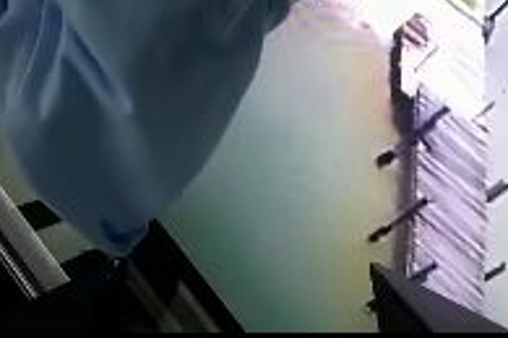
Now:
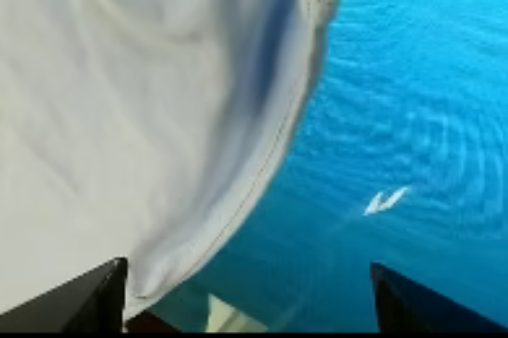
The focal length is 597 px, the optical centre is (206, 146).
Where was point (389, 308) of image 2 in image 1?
on the gripper
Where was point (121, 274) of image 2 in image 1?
on the gripper
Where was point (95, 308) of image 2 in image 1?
on the gripper
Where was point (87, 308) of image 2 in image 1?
on the gripper
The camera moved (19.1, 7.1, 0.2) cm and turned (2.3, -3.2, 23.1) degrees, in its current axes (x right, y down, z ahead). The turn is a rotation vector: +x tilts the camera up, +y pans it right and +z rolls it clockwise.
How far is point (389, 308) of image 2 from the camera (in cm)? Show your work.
Match in image 1: it moves with the camera, so can't triangulate
Estimated depth ≈ 17.3 cm
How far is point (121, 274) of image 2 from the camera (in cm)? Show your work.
Match in image 1: it moves with the camera, so can't triangulate
Estimated depth ≈ 18.7 cm
